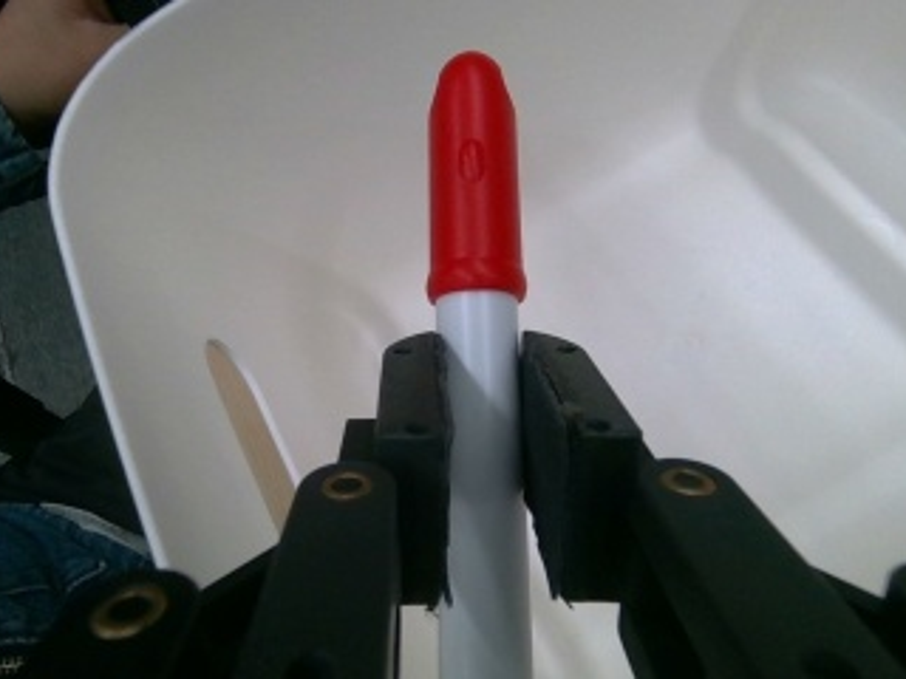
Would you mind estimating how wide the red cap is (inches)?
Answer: 0.5
